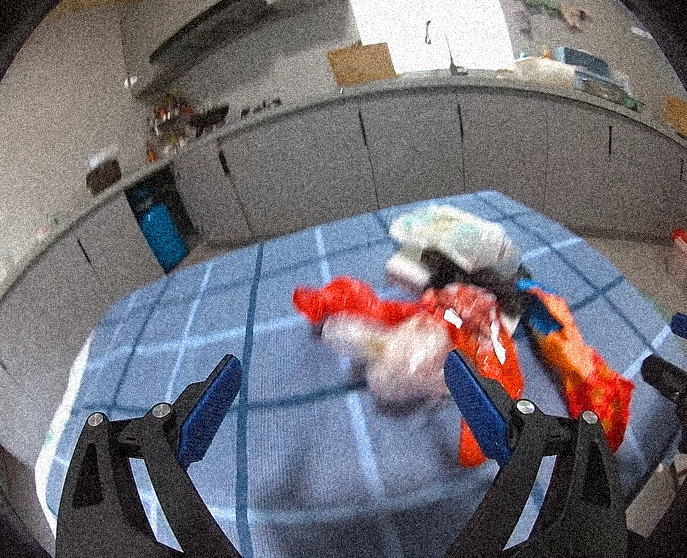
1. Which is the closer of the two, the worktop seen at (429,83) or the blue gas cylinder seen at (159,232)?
the worktop
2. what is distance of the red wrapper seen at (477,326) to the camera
19.2 cm
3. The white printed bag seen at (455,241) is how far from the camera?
22.3 cm
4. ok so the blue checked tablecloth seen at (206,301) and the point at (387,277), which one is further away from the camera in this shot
the blue checked tablecloth seen at (206,301)
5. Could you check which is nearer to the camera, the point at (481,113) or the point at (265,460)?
the point at (265,460)
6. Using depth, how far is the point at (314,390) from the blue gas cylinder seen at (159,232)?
173.7 cm
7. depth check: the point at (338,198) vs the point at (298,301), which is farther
the point at (338,198)
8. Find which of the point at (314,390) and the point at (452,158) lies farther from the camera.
the point at (452,158)
